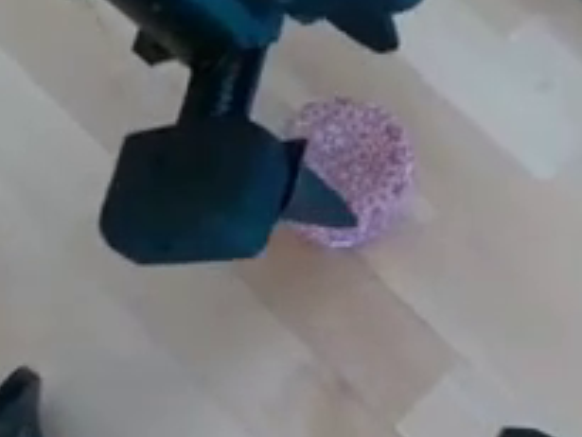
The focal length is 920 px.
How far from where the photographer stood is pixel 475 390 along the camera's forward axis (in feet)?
1.37

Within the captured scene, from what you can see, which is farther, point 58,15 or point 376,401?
point 58,15

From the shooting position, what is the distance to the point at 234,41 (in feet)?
1.01

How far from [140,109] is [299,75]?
0.267ft

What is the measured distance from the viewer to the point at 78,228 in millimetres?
426

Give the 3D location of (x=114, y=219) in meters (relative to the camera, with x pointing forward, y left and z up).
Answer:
(0.299, 0.058, -0.001)

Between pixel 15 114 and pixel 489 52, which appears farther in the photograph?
pixel 489 52

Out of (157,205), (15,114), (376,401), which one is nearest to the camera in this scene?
(157,205)

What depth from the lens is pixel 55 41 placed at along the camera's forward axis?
0.46m

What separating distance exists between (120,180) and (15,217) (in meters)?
0.14

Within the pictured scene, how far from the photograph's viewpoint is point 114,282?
41.7 cm

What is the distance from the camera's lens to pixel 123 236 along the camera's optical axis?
298 mm

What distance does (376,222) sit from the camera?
413mm

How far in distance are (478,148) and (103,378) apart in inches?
8.39

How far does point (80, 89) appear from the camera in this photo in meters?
0.46

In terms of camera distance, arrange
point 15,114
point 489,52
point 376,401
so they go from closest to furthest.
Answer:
point 376,401 < point 15,114 < point 489,52

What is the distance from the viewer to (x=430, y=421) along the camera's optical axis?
409mm

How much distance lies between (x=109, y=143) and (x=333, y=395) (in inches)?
6.36

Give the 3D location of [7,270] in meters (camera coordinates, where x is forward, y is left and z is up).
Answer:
(0.413, 0.132, -0.024)

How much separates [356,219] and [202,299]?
0.09 m

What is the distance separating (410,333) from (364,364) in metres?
0.03

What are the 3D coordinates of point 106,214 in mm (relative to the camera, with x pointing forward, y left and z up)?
(301, 62, 1)

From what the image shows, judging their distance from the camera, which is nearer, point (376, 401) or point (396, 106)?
point (376, 401)
